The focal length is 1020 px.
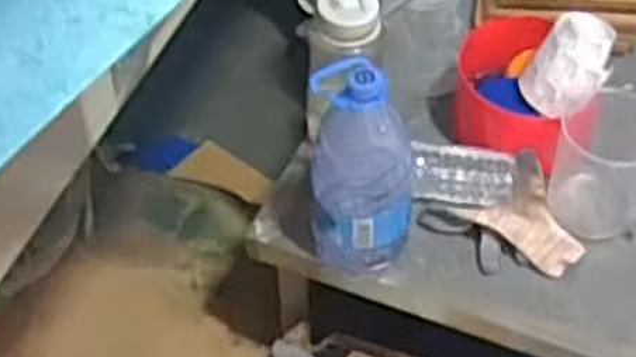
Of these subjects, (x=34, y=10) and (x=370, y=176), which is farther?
(x=370, y=176)

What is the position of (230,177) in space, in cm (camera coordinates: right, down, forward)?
(-14.1, -0.2, 168.6)

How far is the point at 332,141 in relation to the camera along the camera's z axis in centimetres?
97.2

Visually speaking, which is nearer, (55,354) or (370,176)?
(370,176)

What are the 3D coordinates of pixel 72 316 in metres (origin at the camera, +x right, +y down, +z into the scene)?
(-0.298, 0.169, 1.288)

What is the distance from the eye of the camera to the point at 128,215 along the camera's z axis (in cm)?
144.0

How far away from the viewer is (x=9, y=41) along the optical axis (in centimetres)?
47.3

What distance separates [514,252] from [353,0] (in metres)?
0.31

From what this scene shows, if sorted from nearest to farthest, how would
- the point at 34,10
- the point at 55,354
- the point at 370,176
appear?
the point at 34,10 → the point at 370,176 → the point at 55,354

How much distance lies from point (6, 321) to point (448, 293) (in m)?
0.55

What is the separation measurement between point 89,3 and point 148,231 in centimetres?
93.7

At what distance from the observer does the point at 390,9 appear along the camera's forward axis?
133.3 centimetres

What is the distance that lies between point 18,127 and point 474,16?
91.0 cm

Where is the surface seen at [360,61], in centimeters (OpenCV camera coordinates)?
(4.1, -11.0, 94.8)

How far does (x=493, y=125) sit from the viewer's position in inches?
43.96

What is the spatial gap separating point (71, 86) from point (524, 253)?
658mm

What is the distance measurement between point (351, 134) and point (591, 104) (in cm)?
30.2

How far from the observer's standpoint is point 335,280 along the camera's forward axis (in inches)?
44.27

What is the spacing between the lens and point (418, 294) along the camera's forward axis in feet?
3.57

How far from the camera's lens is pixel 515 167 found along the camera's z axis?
1.10 m

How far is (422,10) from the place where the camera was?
52.17 inches

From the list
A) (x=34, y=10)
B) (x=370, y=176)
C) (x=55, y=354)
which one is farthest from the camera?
(x=55, y=354)
